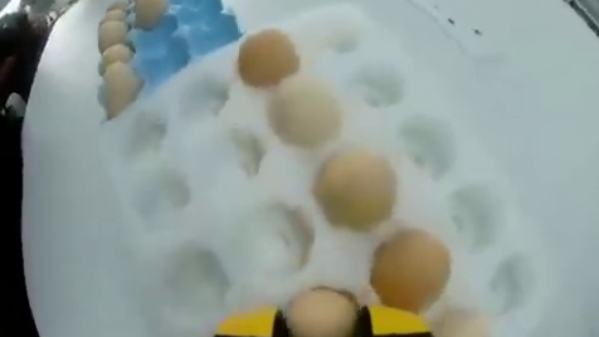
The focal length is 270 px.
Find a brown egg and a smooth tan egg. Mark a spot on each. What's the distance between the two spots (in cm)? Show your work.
Brown egg: pixel (410, 268), depth ≈ 11.1 cm
Smooth tan egg: pixel (358, 182), depth ≈ 11.8 cm
Difference in the image plane ≈ 4.6 cm
Depth difference = 11.8 - 11.1 = 0.7 cm
Total distance = √(difference in the image plane² + depth difference²) = √(4.6² + 0.7²) = 4.7 cm
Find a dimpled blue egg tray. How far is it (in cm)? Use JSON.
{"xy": [198, 25], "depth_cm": 18.6}
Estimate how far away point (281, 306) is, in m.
0.119
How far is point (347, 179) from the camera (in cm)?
12.1
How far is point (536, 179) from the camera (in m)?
0.172
